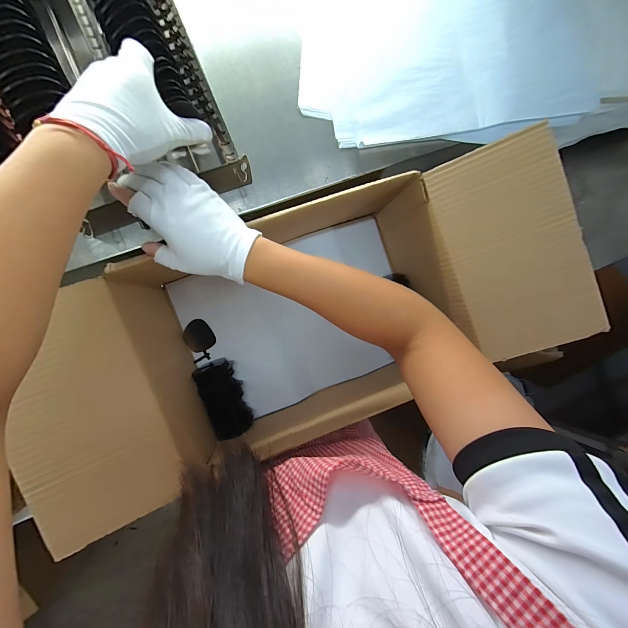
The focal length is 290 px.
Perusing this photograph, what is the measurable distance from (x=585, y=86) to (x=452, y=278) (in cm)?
39.1

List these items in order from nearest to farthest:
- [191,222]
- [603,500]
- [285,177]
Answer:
[603,500] < [191,222] < [285,177]

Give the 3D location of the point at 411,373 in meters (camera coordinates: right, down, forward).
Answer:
(0.097, 0.059, 0.287)

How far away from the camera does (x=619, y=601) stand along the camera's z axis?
13.7 centimetres

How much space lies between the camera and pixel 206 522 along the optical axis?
207 mm

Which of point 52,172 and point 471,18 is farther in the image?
point 471,18

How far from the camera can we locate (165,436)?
333 millimetres

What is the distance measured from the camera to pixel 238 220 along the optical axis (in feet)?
1.047

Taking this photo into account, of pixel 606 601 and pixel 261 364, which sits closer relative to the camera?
pixel 606 601

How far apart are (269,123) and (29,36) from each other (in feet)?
0.767

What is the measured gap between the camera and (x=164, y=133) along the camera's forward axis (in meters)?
0.256

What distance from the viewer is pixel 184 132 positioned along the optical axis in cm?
27.5

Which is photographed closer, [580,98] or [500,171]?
[500,171]

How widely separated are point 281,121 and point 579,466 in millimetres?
464

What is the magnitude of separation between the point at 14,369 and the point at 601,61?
82.4 cm

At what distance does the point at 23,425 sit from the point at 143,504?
0.149 m

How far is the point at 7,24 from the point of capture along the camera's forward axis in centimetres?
24.9

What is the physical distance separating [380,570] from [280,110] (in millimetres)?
493

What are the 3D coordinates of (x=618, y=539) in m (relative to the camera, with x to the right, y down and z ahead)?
(0.161, 0.119, 0.152)

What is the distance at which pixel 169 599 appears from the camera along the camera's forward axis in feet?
0.519

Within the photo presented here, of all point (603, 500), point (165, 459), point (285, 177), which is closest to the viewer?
point (603, 500)

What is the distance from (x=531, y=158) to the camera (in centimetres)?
34.5

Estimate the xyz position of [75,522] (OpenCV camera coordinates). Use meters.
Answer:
(-0.256, 0.224, 0.308)
